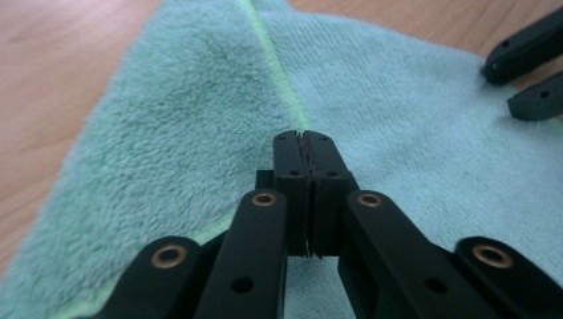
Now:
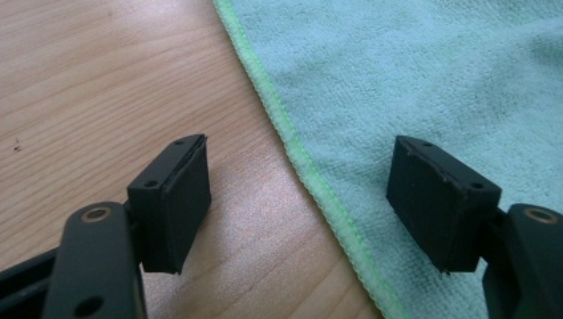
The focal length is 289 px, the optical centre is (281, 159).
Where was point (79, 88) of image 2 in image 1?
out of view
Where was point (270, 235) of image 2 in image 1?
out of view
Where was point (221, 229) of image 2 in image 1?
out of view
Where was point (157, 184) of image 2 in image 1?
on the gripper
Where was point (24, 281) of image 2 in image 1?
on the gripper
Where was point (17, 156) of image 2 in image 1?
out of view
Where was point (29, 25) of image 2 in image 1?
out of view
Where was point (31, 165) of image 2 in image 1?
out of view
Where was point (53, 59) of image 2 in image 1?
out of view
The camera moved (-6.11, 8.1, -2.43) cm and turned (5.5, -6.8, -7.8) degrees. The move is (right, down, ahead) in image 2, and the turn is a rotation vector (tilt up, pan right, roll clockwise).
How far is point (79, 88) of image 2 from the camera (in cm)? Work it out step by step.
In image 1: out of view, so can't triangulate
Depth by eye ≈ 12.5 cm
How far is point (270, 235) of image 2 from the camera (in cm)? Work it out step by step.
In image 1: out of view, so can't triangulate
Depth by eye ≈ 10.0 cm
